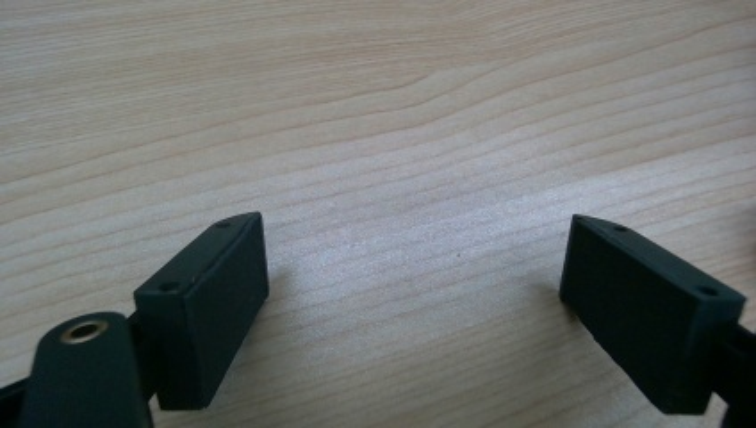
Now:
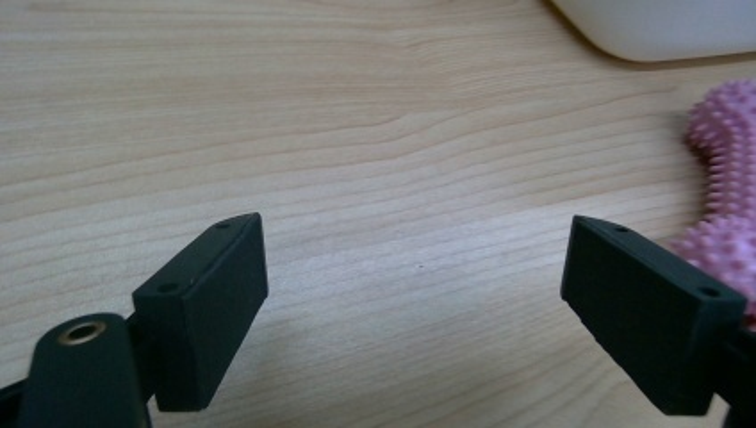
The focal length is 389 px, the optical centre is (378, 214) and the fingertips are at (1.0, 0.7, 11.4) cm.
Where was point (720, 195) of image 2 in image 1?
out of view
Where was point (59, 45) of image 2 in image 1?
[52, 28]
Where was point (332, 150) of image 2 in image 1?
[348, 121]
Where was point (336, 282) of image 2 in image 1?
[356, 278]
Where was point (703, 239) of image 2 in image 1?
out of view
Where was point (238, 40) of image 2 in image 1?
[239, 4]
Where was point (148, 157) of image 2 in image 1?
[145, 145]
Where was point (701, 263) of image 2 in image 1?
out of view
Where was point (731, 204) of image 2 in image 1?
out of view
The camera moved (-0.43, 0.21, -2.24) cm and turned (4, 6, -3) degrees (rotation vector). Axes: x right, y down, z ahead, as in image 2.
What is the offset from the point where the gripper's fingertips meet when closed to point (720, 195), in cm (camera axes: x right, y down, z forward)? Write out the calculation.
Same point in image 1: out of view, so can't triangulate
Depth by eye: about 14.8 cm
Right of the camera: about 13.2 cm
Down from the camera: about -0.7 cm
Offset = (right, down, depth) - fingertips = (13.2, -0.7, 14.8) - (1.0, 0.7, 11.4) = (12.2, -1.4, 3.4) cm
Would the fingertips close on that exact spot? no
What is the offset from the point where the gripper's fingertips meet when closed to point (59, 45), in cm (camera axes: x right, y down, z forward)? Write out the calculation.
Same point in image 1: (52, 28)
Lens distortion: small
Corrected for the turn = (52, 28) rotated by (-4, -6, 3) degrees = (0, 25)
Disparity in x = 0 - 59 = -59 px
Pixels from centre = 0 - 378 = -378 px
Depth = (focal length * move right - pixels from centre * move ahead) / disparity = (389 * (-0.43) - (-378) * (-2.24)) / (-59) = (-167.27 - 846.72) / (-59) = -1013.99 / (-59) = 17.2 cm
Right of the camera: about -14.3 cm
Down from the camera: about -7.5 cm
Offset = (right, down, depth) - fingertips = (-14.3, -7.5, 17.2) - (1.0, 0.7, 11.4) = (-15.3, -8.2, 5.8) cm
Would the fingertips close on that exact spot? no
